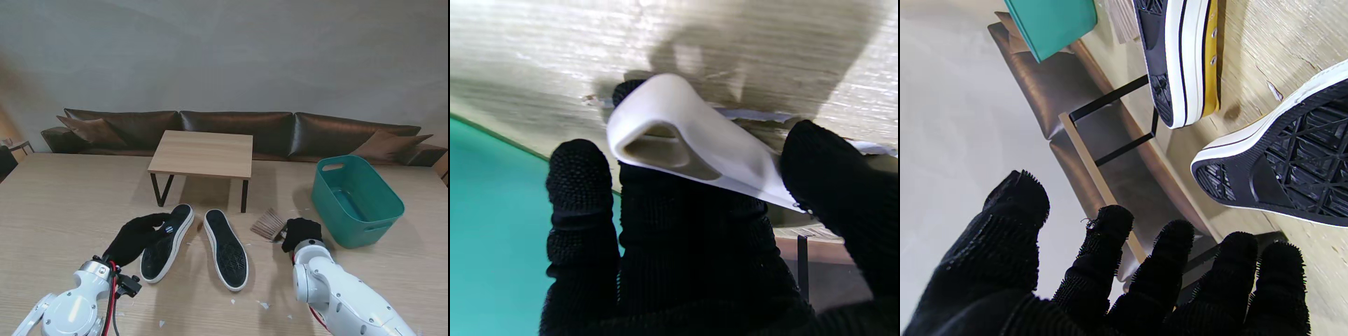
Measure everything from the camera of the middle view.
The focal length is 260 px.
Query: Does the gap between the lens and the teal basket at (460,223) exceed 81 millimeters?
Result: yep
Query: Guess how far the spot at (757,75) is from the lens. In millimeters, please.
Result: 68
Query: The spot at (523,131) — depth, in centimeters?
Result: 12.4
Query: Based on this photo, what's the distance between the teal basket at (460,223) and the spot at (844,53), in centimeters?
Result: 15.2
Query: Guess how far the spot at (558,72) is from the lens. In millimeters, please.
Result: 79
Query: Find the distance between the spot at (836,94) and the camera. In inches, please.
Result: 2.8
